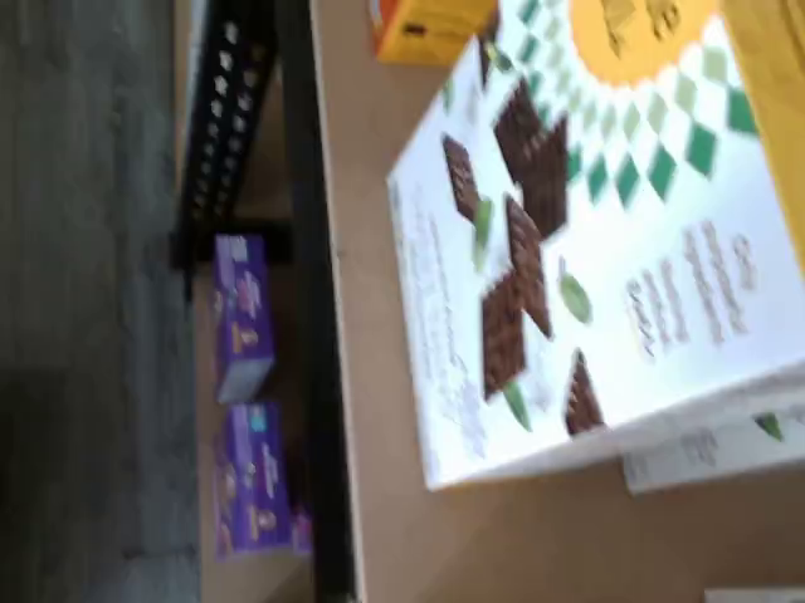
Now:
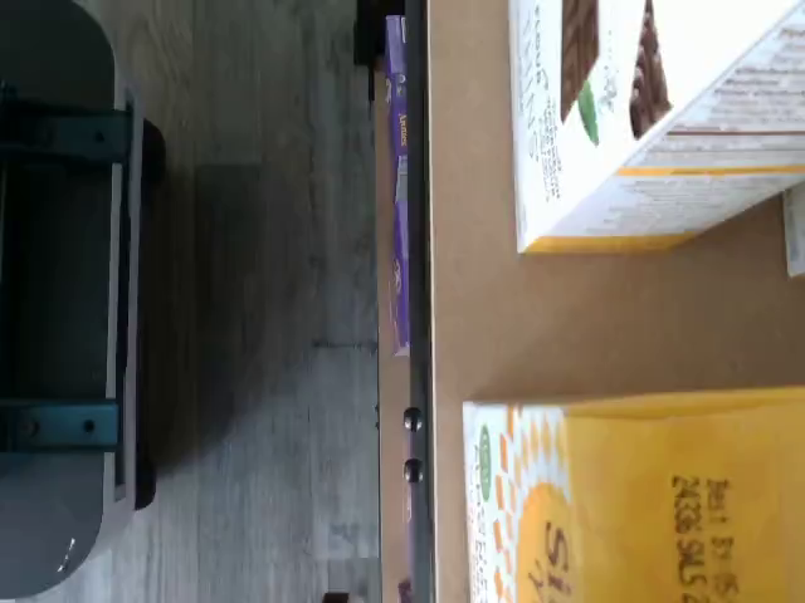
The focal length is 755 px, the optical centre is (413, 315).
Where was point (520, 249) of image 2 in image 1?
[430, 486]
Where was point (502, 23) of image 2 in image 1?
[398, 301]
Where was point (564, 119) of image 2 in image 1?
[487, 401]
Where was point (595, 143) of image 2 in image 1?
[527, 429]
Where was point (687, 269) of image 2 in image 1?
[557, 494]
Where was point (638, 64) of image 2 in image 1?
[572, 390]
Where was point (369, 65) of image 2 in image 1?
[185, 269]
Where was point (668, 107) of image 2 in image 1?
[603, 425]
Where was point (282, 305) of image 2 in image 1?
[89, 516]
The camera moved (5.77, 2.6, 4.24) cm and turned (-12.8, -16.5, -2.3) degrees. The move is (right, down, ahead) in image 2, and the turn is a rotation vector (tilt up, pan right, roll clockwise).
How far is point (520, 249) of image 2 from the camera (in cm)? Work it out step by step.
Same point in image 1: (430, 486)
Lens distortion: small
Without the rotation = (430, 486) rotated by (12.8, 16.5, 2.3) degrees = (649, 322)
Parallax in x = 649 - 520 = 129 px
Pixels from centre = 649 - 413 = 236 px
Depth = (focal length × move right - pixels from centre × move ahead) / parallax = (755 × 5.77 - 236 × 4.24) / 129 = (4356.35 - 1000.64) / 129 = 3355.71 / 129 = 26.0 cm
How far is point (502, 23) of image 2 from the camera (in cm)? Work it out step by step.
Same point in image 1: (398, 301)
Lens distortion: small
Without the rotation = (398, 301) rotated by (12.8, 16.5, 2.3) degrees = (629, 128)
Parallax in x = 629 - 502 = 127 px
Pixels from centre = 629 - 413 = 216 px
Depth = (focal length × move right - pixels from centre × move ahead) / parallax = (755 × 5.77 - 216 × 4.24) / 127 = (4356.35 - 915.84) / 127 = 3440.51 / 127 = 27.1 cm
